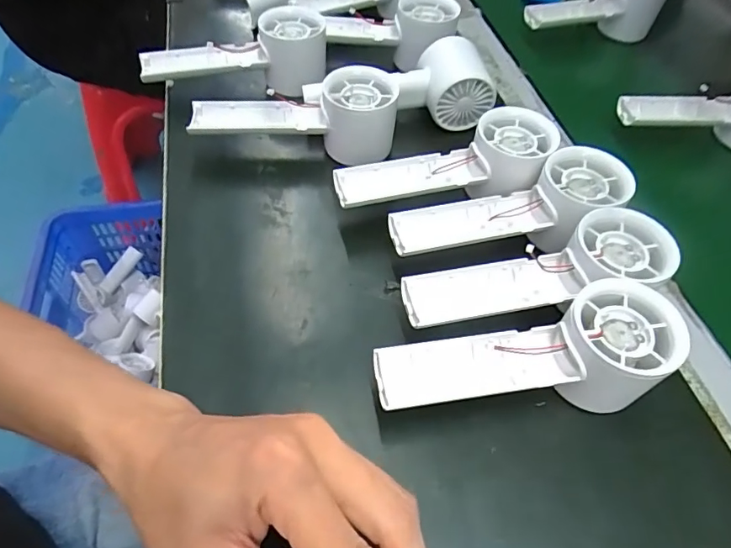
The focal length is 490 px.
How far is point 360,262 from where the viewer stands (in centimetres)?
34.4

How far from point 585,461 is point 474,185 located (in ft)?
0.625

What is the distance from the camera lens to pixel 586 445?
26.9 centimetres

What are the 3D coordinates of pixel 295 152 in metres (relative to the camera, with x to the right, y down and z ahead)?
(-0.060, -0.104, 0.419)

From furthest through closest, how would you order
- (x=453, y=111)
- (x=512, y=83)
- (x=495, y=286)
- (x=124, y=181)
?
(x=124, y=181), (x=512, y=83), (x=453, y=111), (x=495, y=286)

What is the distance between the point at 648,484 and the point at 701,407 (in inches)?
2.60

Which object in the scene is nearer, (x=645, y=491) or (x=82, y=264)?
(x=645, y=491)

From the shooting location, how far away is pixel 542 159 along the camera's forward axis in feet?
1.085

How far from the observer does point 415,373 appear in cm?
26.7

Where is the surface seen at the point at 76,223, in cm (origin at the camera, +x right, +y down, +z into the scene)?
(-56.4, -9.9, 95.9)

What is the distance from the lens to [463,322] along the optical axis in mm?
283

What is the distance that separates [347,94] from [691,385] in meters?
0.302

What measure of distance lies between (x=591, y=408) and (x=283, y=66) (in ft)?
1.163

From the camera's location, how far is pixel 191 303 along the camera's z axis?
31.3cm

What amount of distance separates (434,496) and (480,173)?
0.699ft

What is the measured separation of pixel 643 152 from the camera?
1.480ft

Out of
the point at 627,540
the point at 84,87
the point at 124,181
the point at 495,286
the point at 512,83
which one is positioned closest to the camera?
the point at 627,540

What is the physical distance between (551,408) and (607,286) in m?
0.075

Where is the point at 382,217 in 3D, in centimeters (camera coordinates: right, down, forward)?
(1.3, -4.3, 37.6)

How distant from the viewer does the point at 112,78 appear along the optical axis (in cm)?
83.9

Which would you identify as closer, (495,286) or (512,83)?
(495,286)

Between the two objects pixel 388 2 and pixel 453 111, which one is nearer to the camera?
pixel 453 111

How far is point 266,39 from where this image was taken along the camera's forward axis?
0.402 m
